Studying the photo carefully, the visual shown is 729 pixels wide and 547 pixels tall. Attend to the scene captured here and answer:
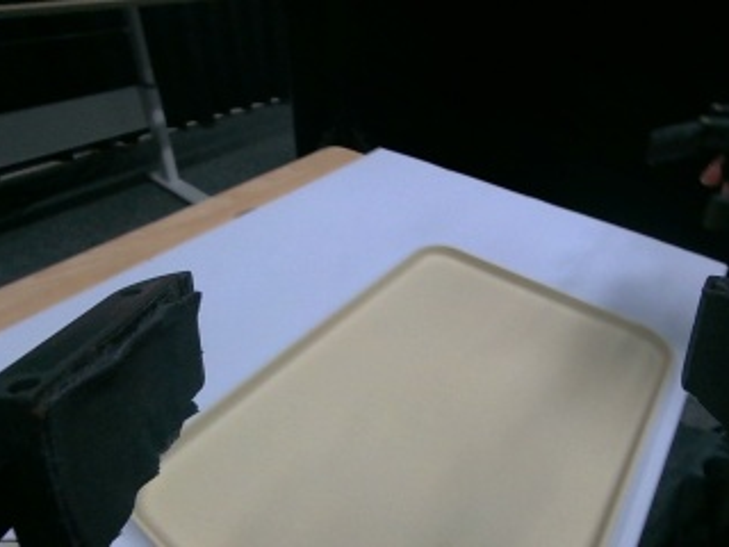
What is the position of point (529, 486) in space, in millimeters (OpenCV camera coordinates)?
(111, 143, 323)

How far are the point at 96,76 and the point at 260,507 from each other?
203.0 cm

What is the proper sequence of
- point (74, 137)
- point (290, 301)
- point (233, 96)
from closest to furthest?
1. point (290, 301)
2. point (74, 137)
3. point (233, 96)

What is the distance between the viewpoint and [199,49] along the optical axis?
2324mm

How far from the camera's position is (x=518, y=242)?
0.567m

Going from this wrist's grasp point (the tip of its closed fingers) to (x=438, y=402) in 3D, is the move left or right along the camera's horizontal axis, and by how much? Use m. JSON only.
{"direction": "right", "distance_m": 0.040}

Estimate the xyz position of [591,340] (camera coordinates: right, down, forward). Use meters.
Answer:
(0.206, 0.061, 0.435)

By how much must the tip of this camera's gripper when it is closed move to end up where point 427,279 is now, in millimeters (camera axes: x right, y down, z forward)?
(48, -1, 394)

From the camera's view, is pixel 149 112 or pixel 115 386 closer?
pixel 115 386

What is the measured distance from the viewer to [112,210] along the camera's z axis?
1.835 meters

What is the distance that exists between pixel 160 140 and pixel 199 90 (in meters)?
0.719

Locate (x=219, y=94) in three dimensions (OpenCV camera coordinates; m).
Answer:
(-0.717, -0.893, 2.501)

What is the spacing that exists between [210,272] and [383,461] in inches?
10.89

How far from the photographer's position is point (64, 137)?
68.47 inches

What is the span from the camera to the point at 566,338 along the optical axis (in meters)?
0.439

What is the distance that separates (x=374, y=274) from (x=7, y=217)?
1797 mm

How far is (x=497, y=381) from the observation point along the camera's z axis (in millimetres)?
397

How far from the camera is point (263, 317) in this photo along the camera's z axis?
0.457 metres

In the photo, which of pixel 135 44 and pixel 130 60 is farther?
pixel 130 60

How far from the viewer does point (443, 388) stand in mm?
391

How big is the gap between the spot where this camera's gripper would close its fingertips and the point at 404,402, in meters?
0.284

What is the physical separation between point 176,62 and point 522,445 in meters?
2.407

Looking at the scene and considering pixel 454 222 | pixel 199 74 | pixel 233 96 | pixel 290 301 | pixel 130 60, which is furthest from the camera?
pixel 233 96

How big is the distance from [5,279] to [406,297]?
4.940ft

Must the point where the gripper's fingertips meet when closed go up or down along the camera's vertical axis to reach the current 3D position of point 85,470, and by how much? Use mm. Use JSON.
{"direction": "down", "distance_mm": 17}

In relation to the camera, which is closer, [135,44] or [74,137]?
[135,44]

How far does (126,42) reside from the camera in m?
1.934
